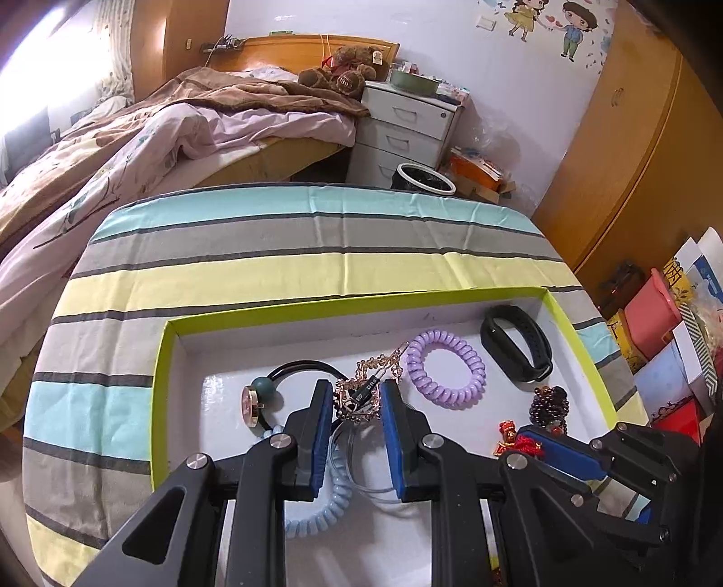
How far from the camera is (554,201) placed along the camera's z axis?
1064mm

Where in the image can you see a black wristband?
[517,348]

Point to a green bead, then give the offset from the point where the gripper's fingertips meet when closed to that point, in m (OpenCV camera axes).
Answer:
(266, 392), offset (-0.046, 0.004, 0.001)

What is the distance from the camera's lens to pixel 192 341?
0.133 metres

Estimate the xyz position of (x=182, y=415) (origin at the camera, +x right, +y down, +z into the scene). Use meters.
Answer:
(-0.092, 0.052, 0.117)

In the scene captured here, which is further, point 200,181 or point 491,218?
point 200,181

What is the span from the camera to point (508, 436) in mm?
135

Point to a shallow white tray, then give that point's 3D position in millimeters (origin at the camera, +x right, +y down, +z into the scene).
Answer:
(166,361), at (-96, 23, 113)

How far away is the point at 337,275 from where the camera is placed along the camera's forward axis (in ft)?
0.677

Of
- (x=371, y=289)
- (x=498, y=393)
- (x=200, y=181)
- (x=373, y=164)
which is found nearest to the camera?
(x=498, y=393)

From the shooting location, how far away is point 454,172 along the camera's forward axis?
117.5cm

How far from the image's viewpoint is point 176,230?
0.674 feet

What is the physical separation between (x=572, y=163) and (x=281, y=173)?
52.86 inches

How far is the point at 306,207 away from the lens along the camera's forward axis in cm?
25.2

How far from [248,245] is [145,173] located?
17.42 inches

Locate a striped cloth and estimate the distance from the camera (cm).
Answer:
(271, 270), 19.8 cm

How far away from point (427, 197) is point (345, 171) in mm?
1148

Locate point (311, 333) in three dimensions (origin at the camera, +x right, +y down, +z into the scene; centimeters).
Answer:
(-2.7, 1.0, 15.8)

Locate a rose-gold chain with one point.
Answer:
(362, 368)

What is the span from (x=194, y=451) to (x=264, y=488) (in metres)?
0.082

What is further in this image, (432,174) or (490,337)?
(432,174)

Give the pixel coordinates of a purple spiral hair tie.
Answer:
(445, 368)

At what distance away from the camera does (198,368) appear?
13.8 centimetres
